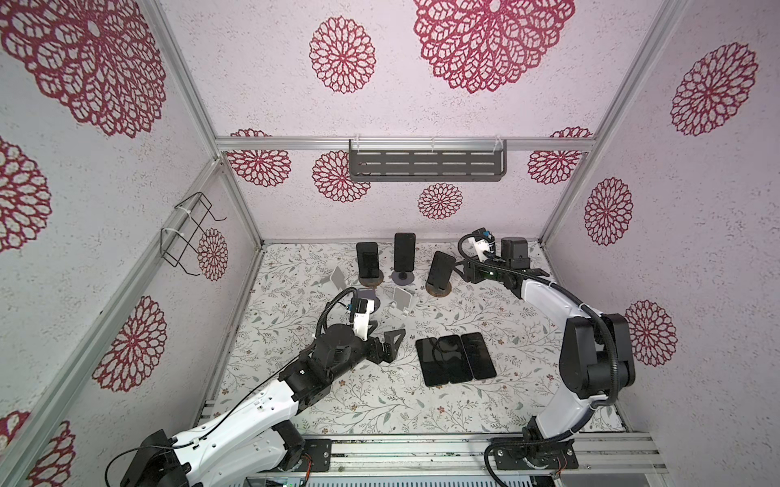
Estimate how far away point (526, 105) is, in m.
0.88
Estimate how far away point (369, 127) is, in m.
0.92
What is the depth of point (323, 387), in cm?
57.1
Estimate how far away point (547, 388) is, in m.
0.86
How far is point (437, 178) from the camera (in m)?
0.95
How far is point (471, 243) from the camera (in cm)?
85.0
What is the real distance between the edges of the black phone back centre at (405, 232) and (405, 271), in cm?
14.2
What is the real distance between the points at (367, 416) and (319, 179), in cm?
78.2
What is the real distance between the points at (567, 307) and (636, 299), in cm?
45.2
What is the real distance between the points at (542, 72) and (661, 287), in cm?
64.0
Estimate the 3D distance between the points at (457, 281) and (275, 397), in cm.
76.5
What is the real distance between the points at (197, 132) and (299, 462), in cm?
95.4
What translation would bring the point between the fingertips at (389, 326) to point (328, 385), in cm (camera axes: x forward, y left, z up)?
-18.1, 11.7, -7.8
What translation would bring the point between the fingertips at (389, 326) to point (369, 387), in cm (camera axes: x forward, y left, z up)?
11.0, 5.7, -19.5
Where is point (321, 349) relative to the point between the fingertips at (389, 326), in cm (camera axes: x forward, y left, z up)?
-20.4, 12.4, -0.2
